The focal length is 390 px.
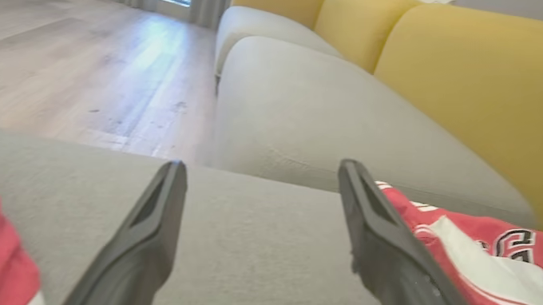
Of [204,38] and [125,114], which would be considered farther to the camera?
[204,38]

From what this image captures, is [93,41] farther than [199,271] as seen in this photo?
Yes

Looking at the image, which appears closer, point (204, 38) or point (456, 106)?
point (456, 106)

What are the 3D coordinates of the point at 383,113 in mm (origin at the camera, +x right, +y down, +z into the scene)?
(257, -90, 903)

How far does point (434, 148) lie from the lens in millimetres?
767

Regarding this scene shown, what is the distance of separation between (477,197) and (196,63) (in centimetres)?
186.3

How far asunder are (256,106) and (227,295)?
551 millimetres

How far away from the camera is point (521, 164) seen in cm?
82.5

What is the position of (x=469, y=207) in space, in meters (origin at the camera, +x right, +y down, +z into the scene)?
(0.327, 0.092, 0.654)

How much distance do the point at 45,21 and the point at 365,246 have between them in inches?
99.25

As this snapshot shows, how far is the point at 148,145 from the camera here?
1191 millimetres

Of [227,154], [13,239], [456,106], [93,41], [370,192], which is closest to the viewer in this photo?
[370,192]

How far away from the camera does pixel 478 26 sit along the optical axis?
3.658ft

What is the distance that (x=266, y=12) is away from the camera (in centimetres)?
263.4

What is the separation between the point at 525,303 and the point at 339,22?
6.923ft

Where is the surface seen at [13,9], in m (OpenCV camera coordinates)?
(-1.488, -0.830, 2.152)

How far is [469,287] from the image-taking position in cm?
27.7

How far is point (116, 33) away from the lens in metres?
2.334

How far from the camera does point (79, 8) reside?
2.676 metres

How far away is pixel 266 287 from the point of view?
0.263 meters

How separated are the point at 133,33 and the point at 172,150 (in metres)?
1.577

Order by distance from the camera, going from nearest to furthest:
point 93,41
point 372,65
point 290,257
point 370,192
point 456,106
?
point 370,192 < point 290,257 < point 456,106 < point 372,65 < point 93,41

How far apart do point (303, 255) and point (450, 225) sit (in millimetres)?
133
